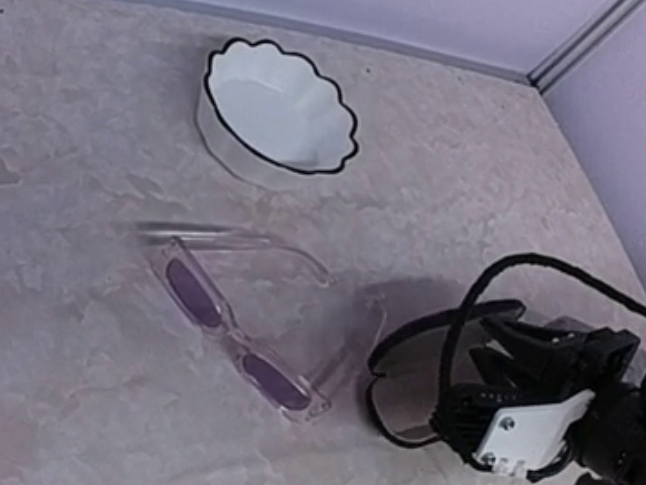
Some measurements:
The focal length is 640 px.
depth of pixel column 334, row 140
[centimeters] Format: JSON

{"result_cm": 54.1}

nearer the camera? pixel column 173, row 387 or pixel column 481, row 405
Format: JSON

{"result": "pixel column 481, row 405"}

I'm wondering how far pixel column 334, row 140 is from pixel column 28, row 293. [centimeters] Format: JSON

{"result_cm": 28.8}

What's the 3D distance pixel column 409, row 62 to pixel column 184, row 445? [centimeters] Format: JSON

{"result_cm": 54.2}

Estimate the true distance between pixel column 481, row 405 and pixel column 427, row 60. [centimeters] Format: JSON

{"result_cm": 57.8}

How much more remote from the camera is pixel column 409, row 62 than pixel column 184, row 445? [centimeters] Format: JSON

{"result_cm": 38.1}

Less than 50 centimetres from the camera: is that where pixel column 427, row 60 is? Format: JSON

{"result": false}

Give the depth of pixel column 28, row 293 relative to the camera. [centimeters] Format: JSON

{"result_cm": 35.6}

